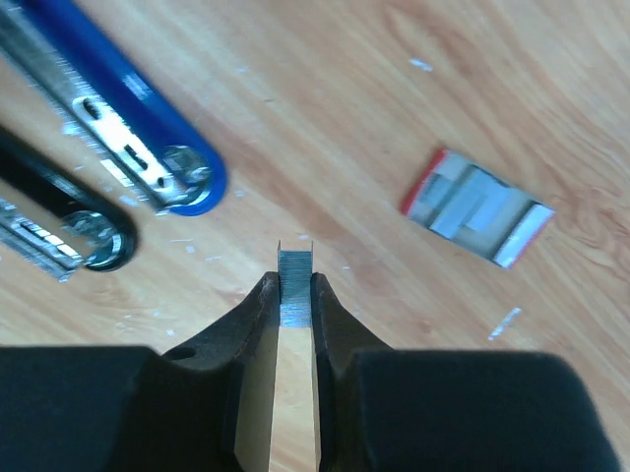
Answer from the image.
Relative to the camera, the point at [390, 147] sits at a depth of 7.3 in.
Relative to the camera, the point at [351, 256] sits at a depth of 8.1 in.
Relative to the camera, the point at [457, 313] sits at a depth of 8.8 in.
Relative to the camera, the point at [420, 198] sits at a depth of 7.3 in.
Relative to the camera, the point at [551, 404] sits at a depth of 1.2 in.
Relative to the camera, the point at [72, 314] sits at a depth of 8.3 in.
